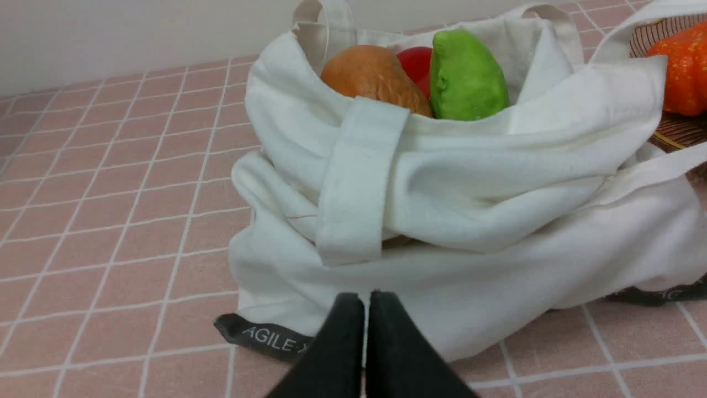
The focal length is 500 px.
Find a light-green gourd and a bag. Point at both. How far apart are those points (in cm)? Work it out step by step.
Light-green gourd: pixel (467, 80), depth ≈ 25.2 cm
Bag: pixel (543, 208), depth ≈ 19.9 cm
Difference in the image plane ≈ 6.6 cm
Depth difference = 25.2 - 19.9 = 5.3 cm
Distance = √(difference in the image plane² + depth difference²) = √(6.6² + 5.3²) = 8.5 cm
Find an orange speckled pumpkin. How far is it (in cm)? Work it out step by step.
Pixel: (683, 46)
Edges: (677, 33), (677, 113)
Size in pixels = 113 - 33 = 80 px
Real size ≈ 5.7 cm
Distance from the camera = focal length · real size / size in pixels = 500 · 5.7 / 80 = 35.6 cm
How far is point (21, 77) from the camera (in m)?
0.54
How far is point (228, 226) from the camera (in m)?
0.35
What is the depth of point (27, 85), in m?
0.55
